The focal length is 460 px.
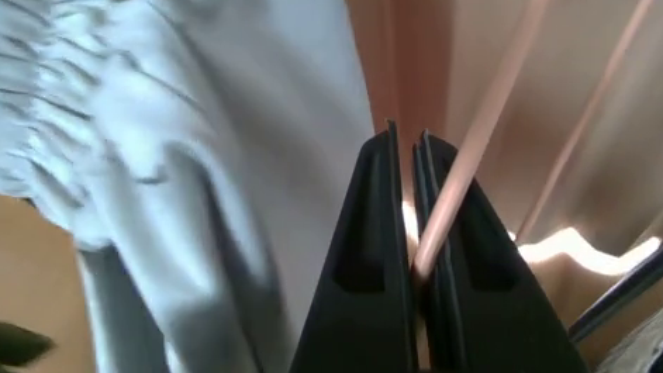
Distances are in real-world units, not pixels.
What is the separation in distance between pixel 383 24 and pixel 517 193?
42.2 centimetres

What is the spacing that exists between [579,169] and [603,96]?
0.169m

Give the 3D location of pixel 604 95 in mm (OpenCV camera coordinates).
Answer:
(355, -118, 559)

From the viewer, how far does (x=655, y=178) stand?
0.690 meters

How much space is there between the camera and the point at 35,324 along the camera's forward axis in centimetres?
104.1

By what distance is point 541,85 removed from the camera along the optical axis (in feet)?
1.860

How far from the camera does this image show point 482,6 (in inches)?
18.90

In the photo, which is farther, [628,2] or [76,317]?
[76,317]

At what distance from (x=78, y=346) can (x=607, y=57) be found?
1.081m

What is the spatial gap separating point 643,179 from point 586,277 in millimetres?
280

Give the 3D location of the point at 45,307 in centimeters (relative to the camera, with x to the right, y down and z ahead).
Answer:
(-60.4, 25.7, 105.1)

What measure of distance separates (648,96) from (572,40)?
0.501 feet

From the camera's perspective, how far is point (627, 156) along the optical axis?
666 mm

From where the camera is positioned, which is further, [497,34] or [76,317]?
[76,317]

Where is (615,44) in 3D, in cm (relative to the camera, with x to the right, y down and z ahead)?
(32.8, -16.3, 49.2)

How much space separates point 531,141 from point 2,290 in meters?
1.141

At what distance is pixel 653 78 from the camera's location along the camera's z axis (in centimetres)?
52.5

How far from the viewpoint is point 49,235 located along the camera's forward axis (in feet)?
3.713

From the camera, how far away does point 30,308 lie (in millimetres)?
1056

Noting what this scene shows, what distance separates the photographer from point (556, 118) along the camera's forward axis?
0.612 metres
